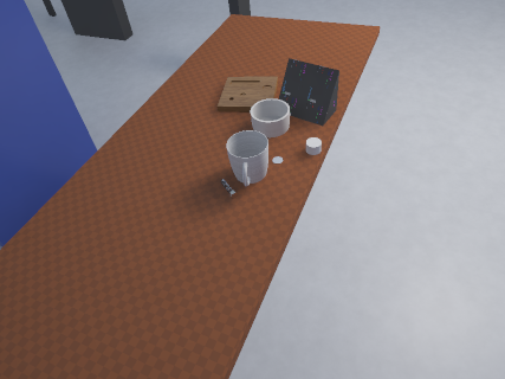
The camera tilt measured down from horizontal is 47°.
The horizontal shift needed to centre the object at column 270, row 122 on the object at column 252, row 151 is 16.1 cm.
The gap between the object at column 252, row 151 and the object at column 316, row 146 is 9.5 cm.
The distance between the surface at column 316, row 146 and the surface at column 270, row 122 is 11.8 cm.
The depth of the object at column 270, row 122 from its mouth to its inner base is 4.4 cm.
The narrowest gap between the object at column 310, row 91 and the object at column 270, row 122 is 1.3 cm.
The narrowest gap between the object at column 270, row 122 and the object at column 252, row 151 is 7.4 cm.
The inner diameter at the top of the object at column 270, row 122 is 8.3 cm.
